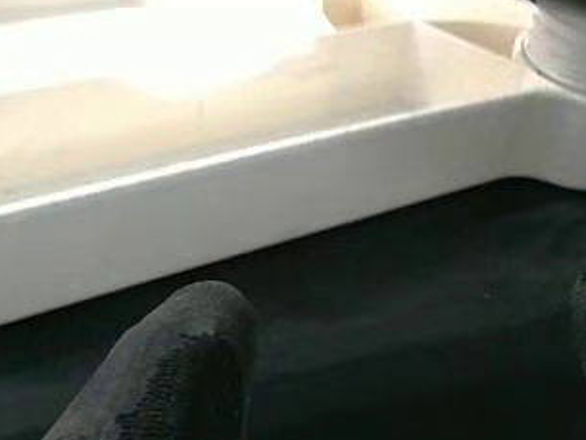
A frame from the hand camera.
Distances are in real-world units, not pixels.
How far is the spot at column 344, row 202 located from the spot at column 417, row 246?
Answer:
Just about 29 mm.
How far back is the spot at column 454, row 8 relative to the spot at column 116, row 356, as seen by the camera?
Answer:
About 206 mm.
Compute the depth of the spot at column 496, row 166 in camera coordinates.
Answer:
That's 255 mm.
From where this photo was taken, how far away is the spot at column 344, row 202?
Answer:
238 mm.
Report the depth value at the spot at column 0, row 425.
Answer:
Its depth is about 196 mm.
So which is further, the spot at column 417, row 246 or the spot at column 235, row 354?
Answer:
That would be the spot at column 417, row 246.
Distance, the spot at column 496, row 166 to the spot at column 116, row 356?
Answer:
198 mm
